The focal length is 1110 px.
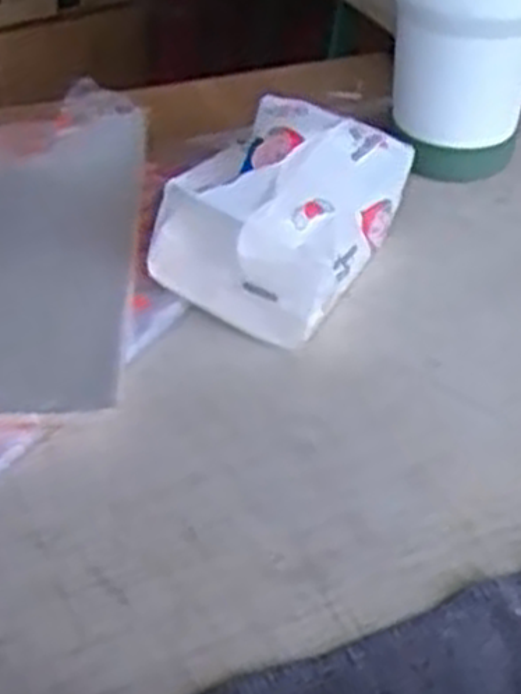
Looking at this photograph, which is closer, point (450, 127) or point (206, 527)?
point (206, 527)

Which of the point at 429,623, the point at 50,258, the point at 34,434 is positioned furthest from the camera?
the point at 50,258

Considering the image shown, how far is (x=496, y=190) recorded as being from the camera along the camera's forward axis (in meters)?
0.671

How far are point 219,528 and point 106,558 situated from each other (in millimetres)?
47

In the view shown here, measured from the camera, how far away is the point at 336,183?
540 millimetres

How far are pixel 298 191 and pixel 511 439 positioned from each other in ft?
0.500

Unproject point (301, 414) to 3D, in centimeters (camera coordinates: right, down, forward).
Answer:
(1.9, 3.1, 50.6)

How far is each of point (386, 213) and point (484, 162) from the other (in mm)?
139

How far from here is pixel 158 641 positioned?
16.32 inches

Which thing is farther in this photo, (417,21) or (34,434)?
(417,21)

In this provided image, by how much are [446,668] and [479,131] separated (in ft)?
1.203

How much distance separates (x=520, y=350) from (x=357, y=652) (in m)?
0.199

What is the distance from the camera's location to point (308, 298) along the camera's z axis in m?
0.521

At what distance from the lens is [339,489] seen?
467 millimetres

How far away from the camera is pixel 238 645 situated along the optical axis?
1.345ft

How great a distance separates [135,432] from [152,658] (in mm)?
115

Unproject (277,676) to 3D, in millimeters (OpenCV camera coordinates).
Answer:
(6, 117, 396)

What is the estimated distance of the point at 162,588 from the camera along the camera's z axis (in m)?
0.433

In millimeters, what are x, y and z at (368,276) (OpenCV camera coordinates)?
(58, -38, 590)

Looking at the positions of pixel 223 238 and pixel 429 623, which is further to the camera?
pixel 223 238

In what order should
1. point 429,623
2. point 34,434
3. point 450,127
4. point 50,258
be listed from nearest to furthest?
point 429,623
point 34,434
point 50,258
point 450,127

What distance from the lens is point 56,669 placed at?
15.73 inches

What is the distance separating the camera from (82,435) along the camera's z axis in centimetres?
48.6
